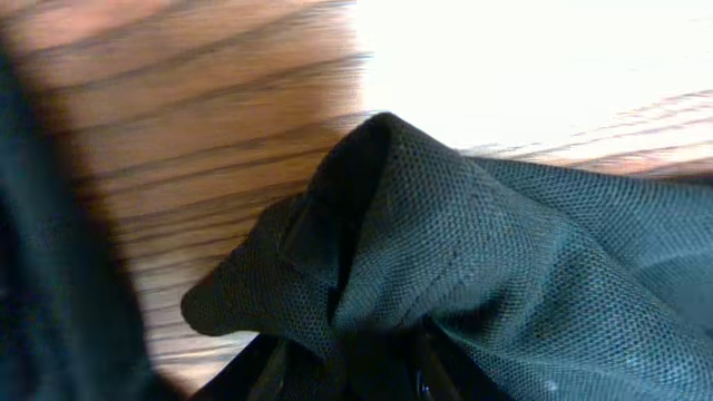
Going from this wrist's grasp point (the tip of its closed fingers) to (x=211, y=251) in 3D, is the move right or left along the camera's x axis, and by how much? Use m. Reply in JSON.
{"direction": "left", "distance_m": 0.034}

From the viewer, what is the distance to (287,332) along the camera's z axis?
7.2 centimetres

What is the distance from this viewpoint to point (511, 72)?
3.18 inches

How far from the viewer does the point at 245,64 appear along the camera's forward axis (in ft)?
0.246

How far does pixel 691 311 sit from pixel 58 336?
15.6 centimetres

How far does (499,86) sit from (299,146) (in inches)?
1.86

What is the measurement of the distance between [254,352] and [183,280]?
32 millimetres

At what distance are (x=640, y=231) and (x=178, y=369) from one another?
0.125m

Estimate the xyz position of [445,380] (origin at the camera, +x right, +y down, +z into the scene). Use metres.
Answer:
(0.015, 0.031, 0.062)

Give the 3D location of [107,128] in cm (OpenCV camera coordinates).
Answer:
(-5.3, -1.5, 7.6)

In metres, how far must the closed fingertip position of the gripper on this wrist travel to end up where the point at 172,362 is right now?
0.049

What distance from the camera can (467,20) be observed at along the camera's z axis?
77mm

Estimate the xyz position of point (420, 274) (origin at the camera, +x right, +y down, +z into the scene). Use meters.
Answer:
(0.013, 0.015, 0.073)

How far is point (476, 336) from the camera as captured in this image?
84 millimetres

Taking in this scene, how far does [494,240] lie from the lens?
74mm

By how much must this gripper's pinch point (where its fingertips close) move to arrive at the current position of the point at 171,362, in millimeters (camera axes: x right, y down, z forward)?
(-49, 9, 0)

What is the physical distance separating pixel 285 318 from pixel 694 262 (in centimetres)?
10.3

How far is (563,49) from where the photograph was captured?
3.16 inches

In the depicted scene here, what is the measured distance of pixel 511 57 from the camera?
0.080 meters

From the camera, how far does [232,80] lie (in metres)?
0.076

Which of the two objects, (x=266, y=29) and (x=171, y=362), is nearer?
(x=266, y=29)

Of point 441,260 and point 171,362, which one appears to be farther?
point 171,362

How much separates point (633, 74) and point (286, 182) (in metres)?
0.085
